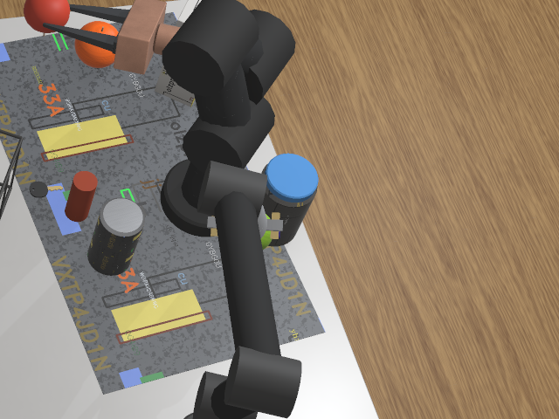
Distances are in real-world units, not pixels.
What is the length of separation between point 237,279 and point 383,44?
200.7 centimetres

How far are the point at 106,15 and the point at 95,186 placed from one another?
25.4 cm

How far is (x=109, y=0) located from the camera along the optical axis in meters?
3.868

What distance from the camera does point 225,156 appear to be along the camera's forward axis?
2.406 metres

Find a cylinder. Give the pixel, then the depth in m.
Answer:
(80, 195), 2.474 m

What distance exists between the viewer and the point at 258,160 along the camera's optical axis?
2.682 m

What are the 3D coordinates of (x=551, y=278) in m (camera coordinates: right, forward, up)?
(0.611, 3.763, -0.154)

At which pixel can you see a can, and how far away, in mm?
(115, 236), 2403 mm

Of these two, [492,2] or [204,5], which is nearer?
[204,5]

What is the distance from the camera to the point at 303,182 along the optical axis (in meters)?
2.503

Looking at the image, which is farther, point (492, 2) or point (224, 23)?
point (492, 2)

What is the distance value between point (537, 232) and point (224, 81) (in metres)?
1.681

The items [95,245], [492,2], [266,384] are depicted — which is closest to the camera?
[266,384]

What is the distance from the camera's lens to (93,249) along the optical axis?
8.076ft

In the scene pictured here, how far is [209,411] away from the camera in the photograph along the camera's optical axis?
2.226 metres

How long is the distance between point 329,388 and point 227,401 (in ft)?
1.724

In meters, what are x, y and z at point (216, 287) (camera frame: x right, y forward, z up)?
(-0.096, 2.533, -0.118)

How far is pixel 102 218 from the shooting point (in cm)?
240.4

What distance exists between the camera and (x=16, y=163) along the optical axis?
247.7cm
